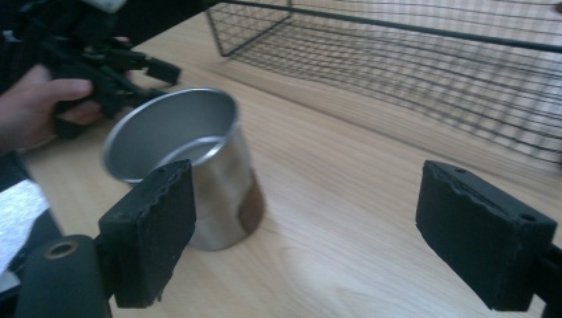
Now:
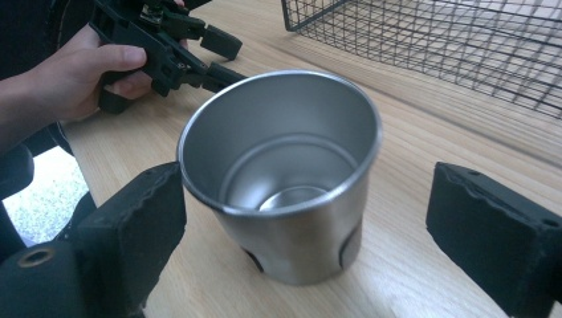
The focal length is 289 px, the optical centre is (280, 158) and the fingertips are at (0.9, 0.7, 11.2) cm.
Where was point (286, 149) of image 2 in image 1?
[202, 148]
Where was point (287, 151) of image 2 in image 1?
[202, 150]
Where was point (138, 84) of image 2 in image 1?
[89, 110]
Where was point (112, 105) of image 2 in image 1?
[66, 131]
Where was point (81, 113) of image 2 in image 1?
[38, 140]
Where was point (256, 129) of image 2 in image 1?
[174, 134]
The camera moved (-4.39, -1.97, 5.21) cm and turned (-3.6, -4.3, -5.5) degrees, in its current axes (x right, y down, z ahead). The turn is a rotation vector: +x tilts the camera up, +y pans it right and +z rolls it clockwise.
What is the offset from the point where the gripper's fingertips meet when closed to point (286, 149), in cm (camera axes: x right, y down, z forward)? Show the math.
In image 1: (202, 148)
Lens distortion: small
Corrected for the turn = (202, 148) rotated by (3.6, 4.3, 5.5) degrees = (227, 124)
Disparity in x = 227 - 286 = -59 px
Pixels from centre = 227 - 280 = -53 px
Depth = (focal length * move right - pixels from centre * move ahead) / disparity = (289 * (-4.39) - (-53) * 5.21) / (-59) = (-1268.71 - (-276.13)) / (-59) = -992.58 / (-59) = 16.8 cm
Right of the camera = (x - centre x) * depth / focal length = (286 - 280) * 16.8 / 289 = 0.3 cm
Down from the camera = (y - centre y) * depth / focal length = (149 - 158) * 16.8 / 289 = -0.5 cm
From the fingertips = (right, down, depth) - fingertips = (0.3, -0.5, 16.8) - (0.9, 0.7, 11.2) = (-0.6, -1.2, 5.6) cm
Between the fingers? no
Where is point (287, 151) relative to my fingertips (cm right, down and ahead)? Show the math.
In image 1: (202, 150)
Lens distortion: small
Corrected for the turn = (202, 150) rotated by (3.6, 4.3, 5.5) degrees = (226, 126)
Disparity in x = 226 - 287 = -61 px
Pixels from centre = 226 - 280 = -54 px
Depth = (focal length * move right - pixels from centre * move ahead) / disparity = (289 * (-4.39) - (-54) * 5.21) / (-61) = (-1268.71 - (-281.34)) / (-61) = -987.37 / (-61) = 16.2 cm
Right of the camera = (x - centre x) * depth / focal length = (287 - 280) * 16.2 / 289 = 0.4 cm
Down from the camera = (y - centre y) * depth / focal length = (151 - 158) * 16.2 / 289 = -0.4 cm
From the fingertips = (right, down, depth) - fingertips = (0.4, -0.4, 16.2) - (0.9, 0.7, 11.2) = (-0.5, -1.1, 5.0) cm
Between the fingers? no
